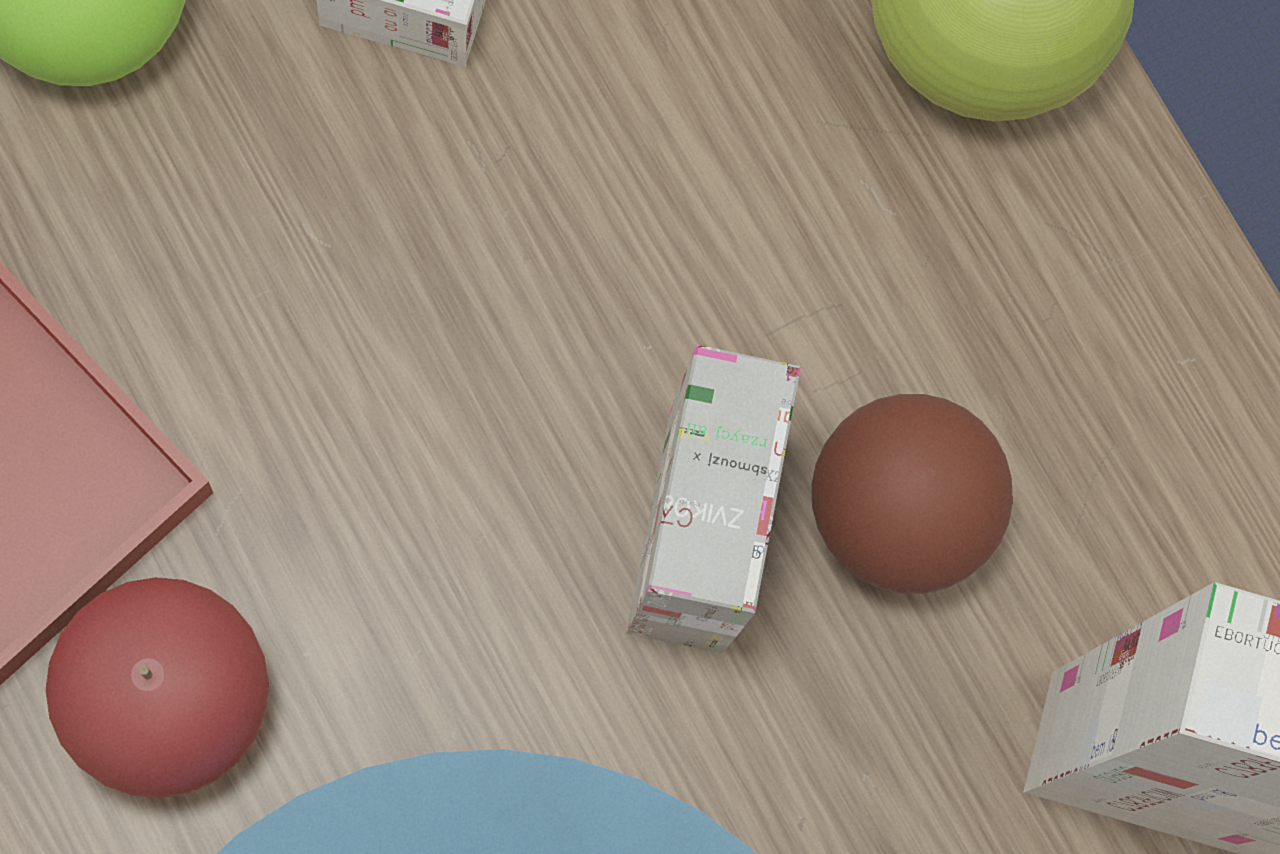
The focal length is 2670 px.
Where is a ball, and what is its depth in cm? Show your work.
Pixel: (912, 493)
Edge pixels: (812, 494), (1012, 494)
Apparent span = 1012 − 812 = 200 px
True span ≈ 5.5 cm
Distance = focal length × true span ÷ apparent span = 2670 × 5.5 ÷ 200 = 73.4 cm
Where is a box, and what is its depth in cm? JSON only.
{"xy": [714, 500], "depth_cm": 69.8}
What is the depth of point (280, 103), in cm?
79.6
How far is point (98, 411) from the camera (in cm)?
76.8
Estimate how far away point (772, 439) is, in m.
0.70
